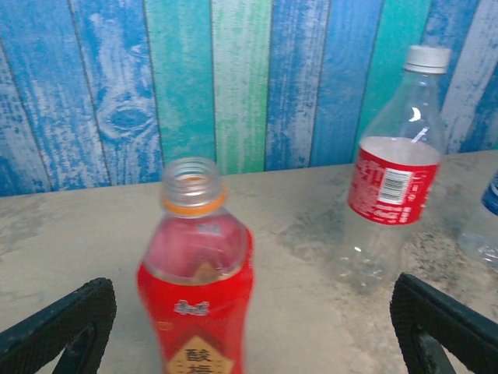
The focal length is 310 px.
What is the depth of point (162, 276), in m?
0.14
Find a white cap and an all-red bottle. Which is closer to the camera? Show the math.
White cap: at (428, 57), depth ≈ 22.8 cm
All-red bottle: at (198, 288), depth ≈ 14.1 cm
Comparison: 14.1 < 22.8
Closer: all-red bottle
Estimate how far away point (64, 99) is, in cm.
45.8
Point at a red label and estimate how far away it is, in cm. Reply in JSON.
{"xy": [393, 183], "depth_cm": 26.4}
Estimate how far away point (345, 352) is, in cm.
28.9
